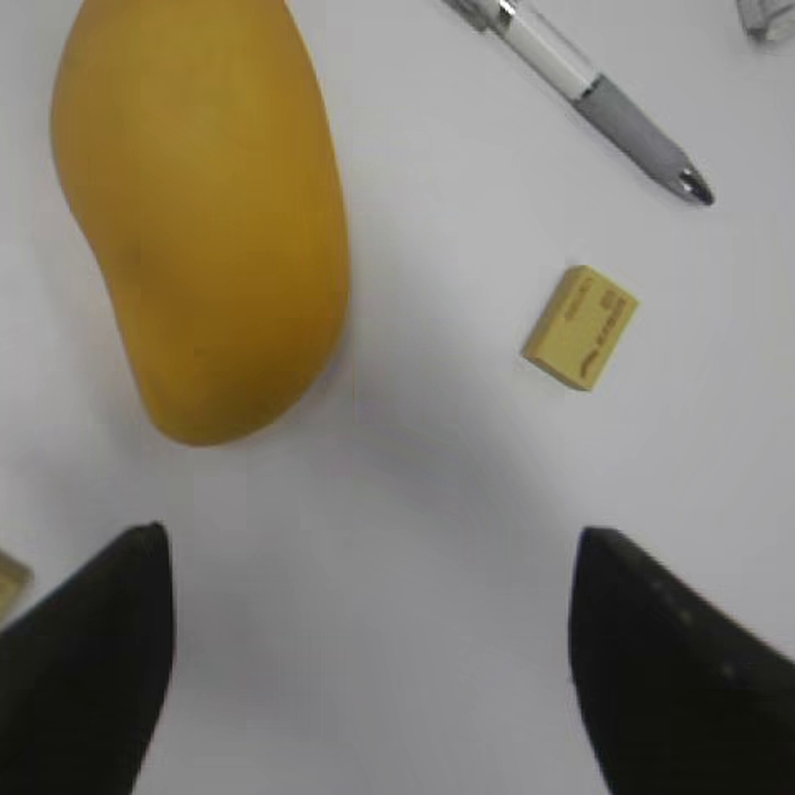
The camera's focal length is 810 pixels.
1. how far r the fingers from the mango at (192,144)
10.3 cm
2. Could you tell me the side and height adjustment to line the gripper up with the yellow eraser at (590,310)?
6.6 cm right, then 0.6 cm up
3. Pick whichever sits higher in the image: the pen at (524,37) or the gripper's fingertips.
the pen at (524,37)
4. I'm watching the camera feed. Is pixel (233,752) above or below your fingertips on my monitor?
below
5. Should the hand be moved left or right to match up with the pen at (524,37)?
right
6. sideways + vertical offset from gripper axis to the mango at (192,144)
3.7 cm left, then 5.8 cm up
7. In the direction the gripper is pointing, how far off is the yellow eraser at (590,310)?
13.0 cm
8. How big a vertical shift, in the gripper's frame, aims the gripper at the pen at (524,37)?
8.0 cm up
